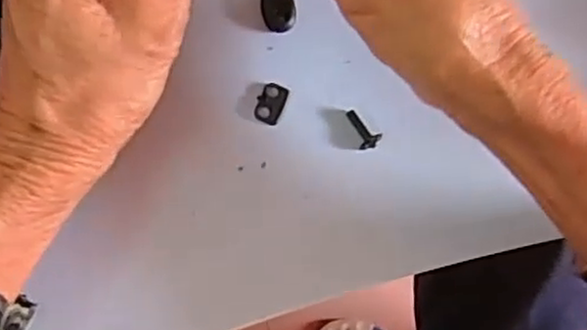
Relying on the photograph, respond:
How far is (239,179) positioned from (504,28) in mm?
128

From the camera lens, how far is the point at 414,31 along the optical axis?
0.239 m

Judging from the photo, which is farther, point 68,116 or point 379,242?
point 379,242

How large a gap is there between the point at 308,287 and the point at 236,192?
0.053 meters

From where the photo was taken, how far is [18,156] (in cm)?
24.2

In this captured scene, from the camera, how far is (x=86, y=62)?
0.236 m

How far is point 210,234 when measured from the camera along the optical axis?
0.310 metres

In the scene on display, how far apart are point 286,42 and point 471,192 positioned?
0.106 m

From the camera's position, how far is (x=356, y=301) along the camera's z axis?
100.9 cm

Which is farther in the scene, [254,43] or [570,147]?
[254,43]

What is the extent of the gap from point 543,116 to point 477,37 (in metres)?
0.034

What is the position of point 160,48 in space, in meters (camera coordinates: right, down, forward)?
(-0.045, -0.039, 0.245)

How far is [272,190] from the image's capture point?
318 millimetres

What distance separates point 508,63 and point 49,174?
0.157 meters

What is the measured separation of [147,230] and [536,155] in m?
0.157

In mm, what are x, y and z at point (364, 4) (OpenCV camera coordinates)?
(23, -52, 243)

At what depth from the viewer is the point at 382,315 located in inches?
39.63

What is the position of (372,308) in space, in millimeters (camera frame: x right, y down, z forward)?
(111, 204, 1008)

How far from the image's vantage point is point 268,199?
31.7cm

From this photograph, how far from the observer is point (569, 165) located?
244mm

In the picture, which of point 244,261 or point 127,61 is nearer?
point 127,61
